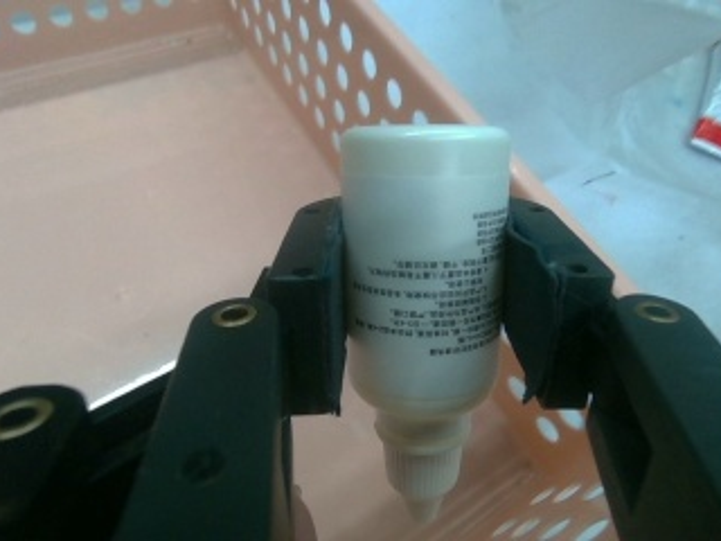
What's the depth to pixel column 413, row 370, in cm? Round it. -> approx. 10 centimetres
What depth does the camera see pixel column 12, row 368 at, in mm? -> approx. 168 millimetres
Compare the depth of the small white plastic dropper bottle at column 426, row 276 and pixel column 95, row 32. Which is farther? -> pixel column 95, row 32
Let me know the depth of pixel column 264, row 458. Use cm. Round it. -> approx. 5 centimetres
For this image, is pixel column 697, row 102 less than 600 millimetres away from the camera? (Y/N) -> Y
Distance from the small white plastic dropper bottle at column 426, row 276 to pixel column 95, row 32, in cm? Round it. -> approx. 23 centimetres
